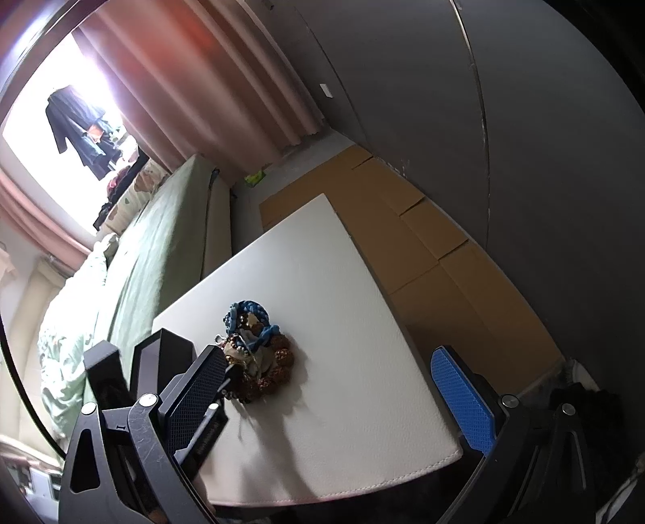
Q: Which is the more distant of point (231,260) and point (309,195)?
A: Point (309,195).
Q: How do point (341,161) and point (504,352) compare, which is closer to the camera?
A: Point (504,352).
Q: Next: point (192,165) or point (306,364), which is closer to the camera?
A: Point (306,364).
Q: From point (192,165), how far is point (341,161)? Spell it out.
A: Eight hundred thirty-one millimetres.
Q: Straight-line distance, point (306,364) to point (309,195)? Spell it out.
A: One thousand seventy-six millimetres.
Q: Could you work out the distance between point (504,352) and point (231,260)? Spell it out.
A: Six hundred forty-nine millimetres.
Q: please estimate depth for point (211,126)
Spell it out.
A: One thousand two hundred twenty-two millimetres.
